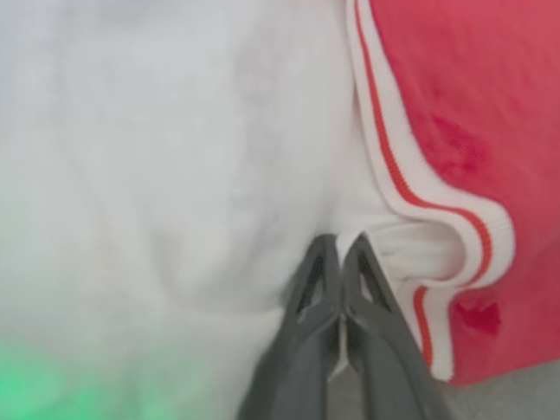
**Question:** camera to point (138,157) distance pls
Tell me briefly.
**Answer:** 8.2 centimeters from the camera.

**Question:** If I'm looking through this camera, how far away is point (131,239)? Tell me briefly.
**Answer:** I'd estimate 7.8 centimeters.

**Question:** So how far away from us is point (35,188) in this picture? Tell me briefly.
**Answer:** Roughly 7.1 centimeters.

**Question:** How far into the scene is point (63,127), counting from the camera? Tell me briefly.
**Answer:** Around 7.5 centimeters.

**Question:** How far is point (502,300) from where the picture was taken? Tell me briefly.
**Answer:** Approximately 13.9 centimeters.

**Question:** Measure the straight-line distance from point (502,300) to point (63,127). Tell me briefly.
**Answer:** It's about 13.6 centimeters.

